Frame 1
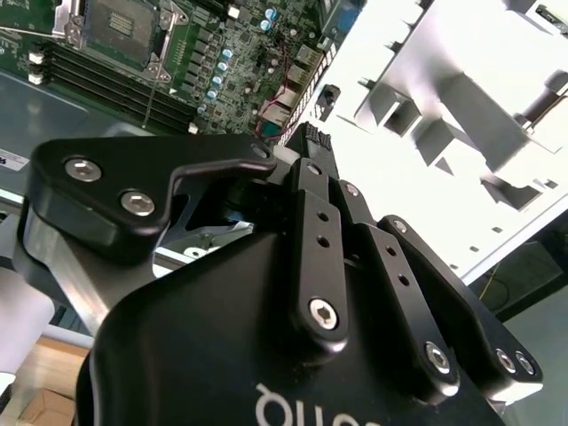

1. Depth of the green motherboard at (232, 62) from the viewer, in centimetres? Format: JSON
{"answer_cm": 31.8}
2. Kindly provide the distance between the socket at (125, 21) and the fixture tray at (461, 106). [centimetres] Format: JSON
{"answer_cm": 30.1}
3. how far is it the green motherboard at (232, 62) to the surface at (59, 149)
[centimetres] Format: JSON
{"answer_cm": 27.1}
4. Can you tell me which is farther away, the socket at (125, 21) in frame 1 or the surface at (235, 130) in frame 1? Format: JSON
{"answer": "surface at (235, 130) in frame 1"}
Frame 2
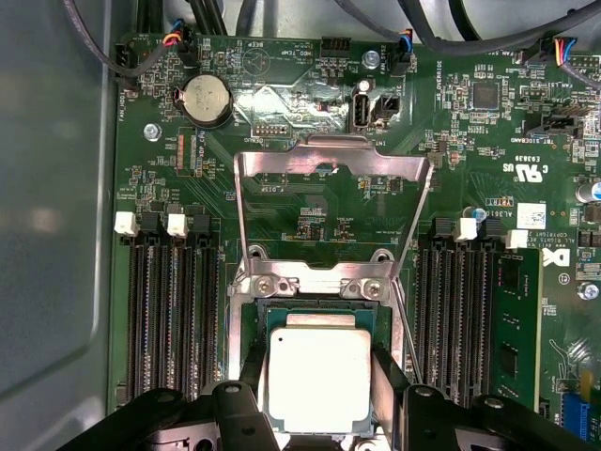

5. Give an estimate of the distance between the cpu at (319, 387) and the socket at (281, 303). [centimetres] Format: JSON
{"answer_cm": 3.8}
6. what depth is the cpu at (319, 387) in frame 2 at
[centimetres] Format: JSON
{"answer_cm": 15.3}
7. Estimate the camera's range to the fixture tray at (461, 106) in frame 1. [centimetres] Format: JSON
{"answer_cm": 30.7}
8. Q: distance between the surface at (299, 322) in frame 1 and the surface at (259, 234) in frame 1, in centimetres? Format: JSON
{"answer_cm": 3.3}
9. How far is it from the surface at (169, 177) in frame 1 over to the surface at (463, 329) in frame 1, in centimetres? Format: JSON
{"answer_cm": 9.0}
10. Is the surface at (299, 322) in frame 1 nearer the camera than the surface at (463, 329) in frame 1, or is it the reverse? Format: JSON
{"answer": "surface at (299, 322) in frame 1"}
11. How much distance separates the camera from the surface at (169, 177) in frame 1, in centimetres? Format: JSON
{"answer_cm": 8.5}
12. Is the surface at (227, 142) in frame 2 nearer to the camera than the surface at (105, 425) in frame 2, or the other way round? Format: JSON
{"answer": "surface at (105, 425) in frame 2"}
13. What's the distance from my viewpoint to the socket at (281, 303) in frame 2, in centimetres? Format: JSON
{"answer_cm": 15.9}
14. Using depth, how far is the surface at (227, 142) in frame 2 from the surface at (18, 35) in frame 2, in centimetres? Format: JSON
{"answer_cm": 7.8}
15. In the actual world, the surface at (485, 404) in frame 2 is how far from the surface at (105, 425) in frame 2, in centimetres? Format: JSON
{"answer_cm": 9.6}
